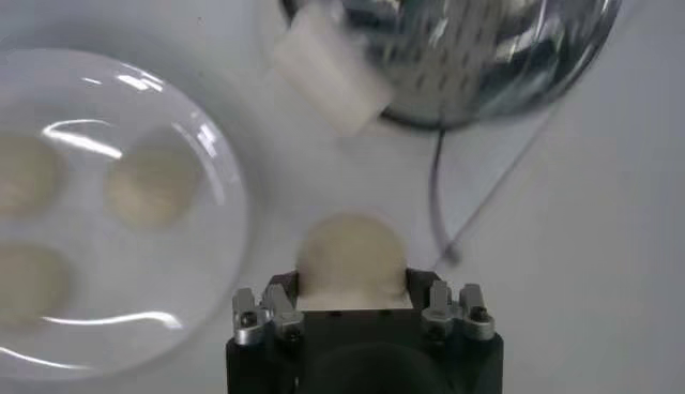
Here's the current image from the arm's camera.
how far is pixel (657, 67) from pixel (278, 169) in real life 25.0 inches
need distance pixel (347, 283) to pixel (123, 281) 12.0 inches
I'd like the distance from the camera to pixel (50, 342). 14.8 inches
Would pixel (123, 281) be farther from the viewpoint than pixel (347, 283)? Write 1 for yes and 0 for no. 1
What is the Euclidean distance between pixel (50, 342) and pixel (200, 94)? 12.4 inches
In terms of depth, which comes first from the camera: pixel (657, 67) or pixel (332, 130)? Pixel (332, 130)
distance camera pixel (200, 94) 15.9 inches
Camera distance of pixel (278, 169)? 17.7 inches
